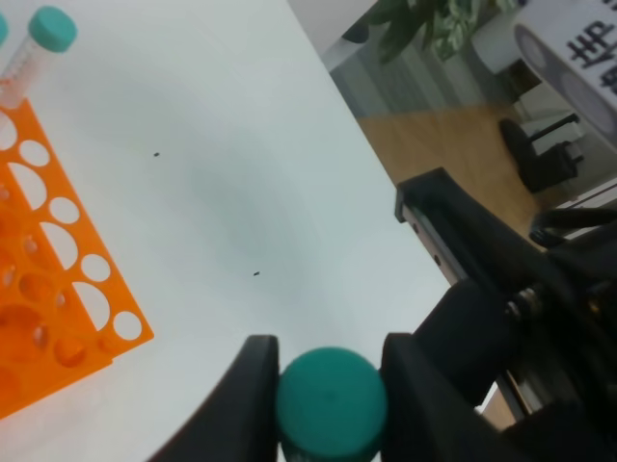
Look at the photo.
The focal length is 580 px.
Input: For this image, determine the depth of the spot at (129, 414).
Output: 35 cm or so.
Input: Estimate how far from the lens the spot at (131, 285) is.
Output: Close to 39 cm.
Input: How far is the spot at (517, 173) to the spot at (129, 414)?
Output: Around 376 cm.
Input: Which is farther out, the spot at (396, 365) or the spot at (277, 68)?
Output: It would be the spot at (277, 68).
